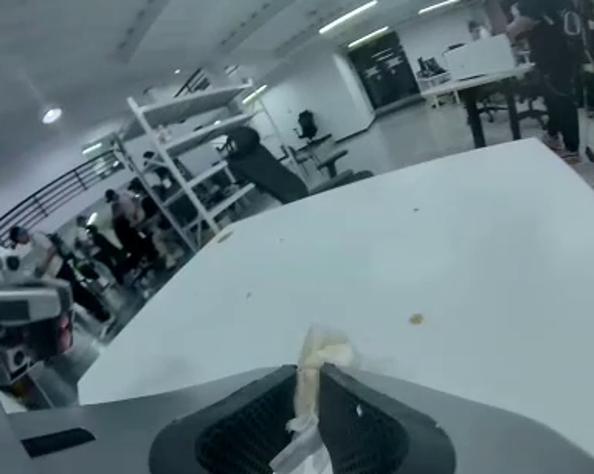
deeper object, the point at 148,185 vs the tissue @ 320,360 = point at 148,185
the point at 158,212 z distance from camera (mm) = 2771
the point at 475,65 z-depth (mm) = 1238
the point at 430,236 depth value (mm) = 222
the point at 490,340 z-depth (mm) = 111
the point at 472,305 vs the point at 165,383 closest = point at 472,305
